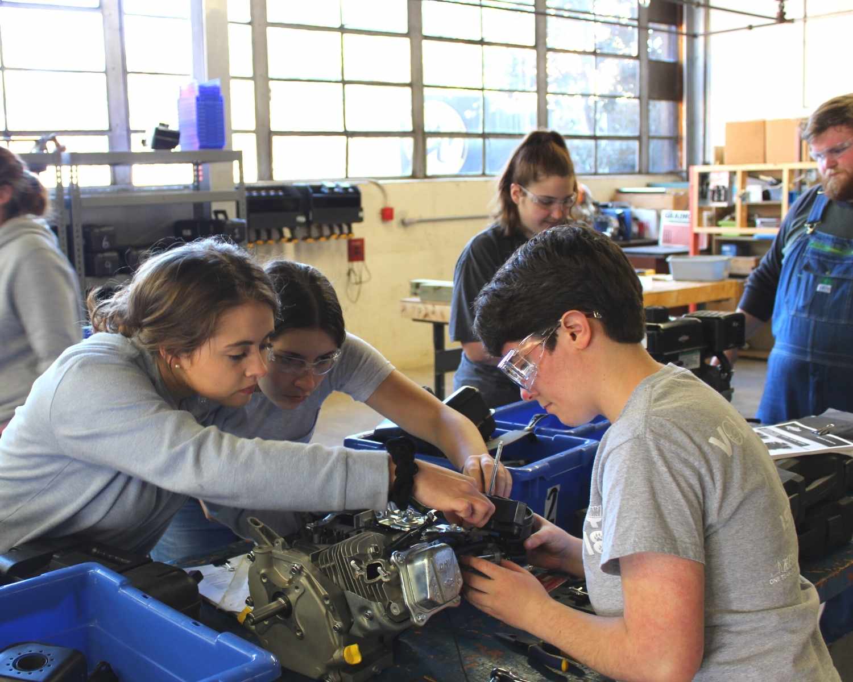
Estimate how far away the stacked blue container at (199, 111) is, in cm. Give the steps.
Opposite edges: (202, 82), (202, 150)
True span ~ 35.5 cm
Span in pixels = 150 - 82 = 68 px
Focal length ~ 900 px
Distance = focal length * true span / span in pixels = 900 * 35.5 / 68 = 469.9 cm
